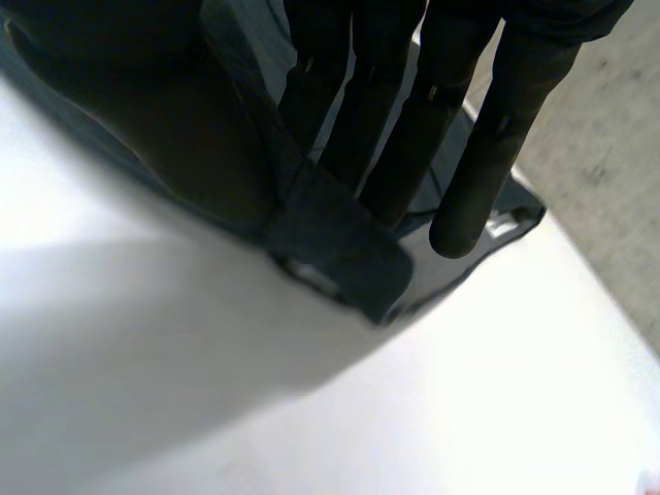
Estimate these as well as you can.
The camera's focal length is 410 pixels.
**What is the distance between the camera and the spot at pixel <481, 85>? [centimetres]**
Roughly 61.8 cm.

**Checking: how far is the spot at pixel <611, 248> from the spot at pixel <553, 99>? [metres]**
Roughly 0.214 m.

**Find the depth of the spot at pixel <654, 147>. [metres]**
Roughly 0.483 m.

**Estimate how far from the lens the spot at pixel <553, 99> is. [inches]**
Roughly 21.7 in.

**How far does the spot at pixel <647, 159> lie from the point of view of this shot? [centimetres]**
Roughly 48.9 cm.

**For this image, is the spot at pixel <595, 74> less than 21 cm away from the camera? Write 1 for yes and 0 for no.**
0

